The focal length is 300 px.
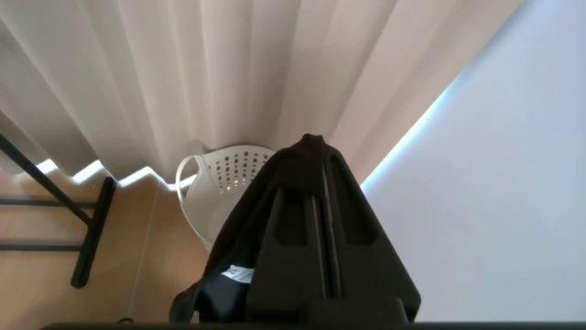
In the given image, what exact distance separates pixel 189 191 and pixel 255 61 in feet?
1.469

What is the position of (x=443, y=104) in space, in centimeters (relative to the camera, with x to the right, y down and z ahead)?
(39.0, -15.9, 77.1)

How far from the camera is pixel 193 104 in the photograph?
0.845 m

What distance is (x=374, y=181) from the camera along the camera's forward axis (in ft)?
3.680

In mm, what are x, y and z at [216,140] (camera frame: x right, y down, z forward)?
(-243, -82, 951)

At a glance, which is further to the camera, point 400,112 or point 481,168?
point 400,112

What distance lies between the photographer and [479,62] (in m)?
0.663

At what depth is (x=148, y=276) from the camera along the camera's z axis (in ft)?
3.395

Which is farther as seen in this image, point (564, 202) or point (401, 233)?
point (401, 233)

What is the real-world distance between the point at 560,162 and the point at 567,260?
155mm

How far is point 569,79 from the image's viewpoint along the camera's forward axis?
482mm

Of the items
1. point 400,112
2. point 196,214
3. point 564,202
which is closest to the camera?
point 564,202

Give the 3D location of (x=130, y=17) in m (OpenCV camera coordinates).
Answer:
(-0.325, -0.297, 0.589)

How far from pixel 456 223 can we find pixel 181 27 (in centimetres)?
75.5

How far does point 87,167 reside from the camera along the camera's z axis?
1.157 meters

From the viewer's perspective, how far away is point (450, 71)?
0.697m

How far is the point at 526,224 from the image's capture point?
52.9cm

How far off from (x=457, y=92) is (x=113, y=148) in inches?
42.09

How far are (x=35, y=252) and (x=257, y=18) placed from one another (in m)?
1.081

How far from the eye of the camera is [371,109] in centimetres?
84.8

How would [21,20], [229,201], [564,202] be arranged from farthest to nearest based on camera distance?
[229,201] > [21,20] > [564,202]

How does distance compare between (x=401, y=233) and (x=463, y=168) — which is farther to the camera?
(x=401, y=233)

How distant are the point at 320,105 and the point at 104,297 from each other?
0.934m
